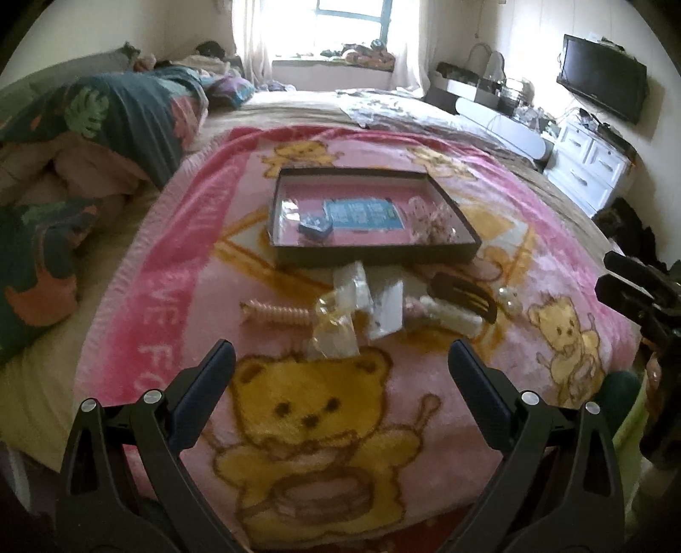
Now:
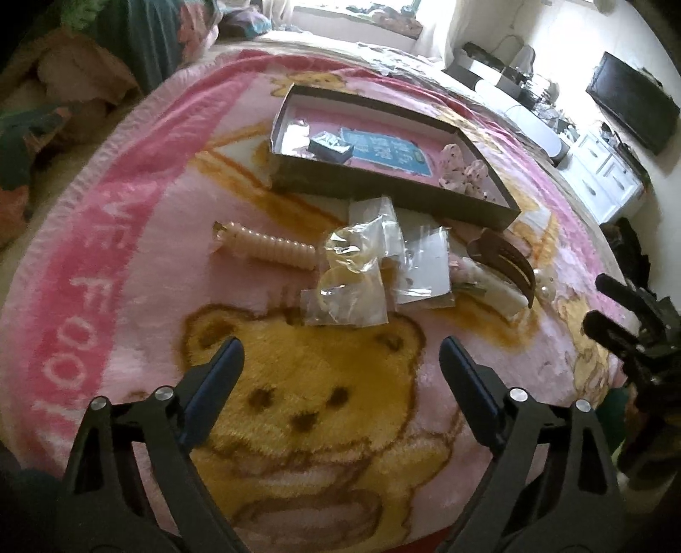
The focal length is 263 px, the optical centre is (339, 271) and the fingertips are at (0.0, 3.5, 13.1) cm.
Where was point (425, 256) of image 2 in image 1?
[387, 304]
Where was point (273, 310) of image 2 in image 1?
[286, 355]
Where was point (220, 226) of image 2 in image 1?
[244, 304]
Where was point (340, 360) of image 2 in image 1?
[332, 382]
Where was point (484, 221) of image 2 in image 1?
[451, 257]
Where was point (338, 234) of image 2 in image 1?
[323, 299]
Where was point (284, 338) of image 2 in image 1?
[294, 371]
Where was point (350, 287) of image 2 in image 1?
[332, 334]
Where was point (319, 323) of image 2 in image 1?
[316, 359]
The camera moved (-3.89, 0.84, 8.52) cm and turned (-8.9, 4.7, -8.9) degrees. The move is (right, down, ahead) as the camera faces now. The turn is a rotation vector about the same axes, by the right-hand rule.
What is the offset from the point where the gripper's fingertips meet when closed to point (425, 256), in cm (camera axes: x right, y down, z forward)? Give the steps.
Match in image 1: (387, 304)
Lens distortion: small
Corrected for the turn = (387, 304) rotated by (8.9, -4.7, 8.9) degrees = (362, 268)
Parallax in x = 362 - 425 = -63 px
Pixels from centre = 362 - 339 = 23 px
Depth = (focal length · move right - pixels from centre · move ahead) / parallax = (263 · (-3.89) - 23 · 8.52) / (-63) = (-1023.07 - 195.96) / (-63) = -1219.03 / (-63) = 19.3 cm
Right of the camera ≈ 6.6 cm
Down from the camera ≈ -1.1 cm
From the fingertips = (right, down, depth) - fingertips = (6.6, -1.1, 19.3) - (0.0, 3.5, 13.1) = (6.6, -4.6, 6.2) cm
Would closing now pinch that exact spot? no
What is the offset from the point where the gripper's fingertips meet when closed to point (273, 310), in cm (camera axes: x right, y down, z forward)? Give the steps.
Match in image 1: (286, 355)
Lens distortion: too large to triangulate
Estimated depth ≈ 15.7 cm
Right of the camera ≈ -4.1 cm
Down from the camera ≈ 2.4 cm
From the fingertips = (right, down, depth) - fingertips = (-4.1, 2.4, 15.7) - (0.0, 3.5, 13.1) = (-4.1, -1.1, 2.6) cm
Would closing now pinch that exact spot? no
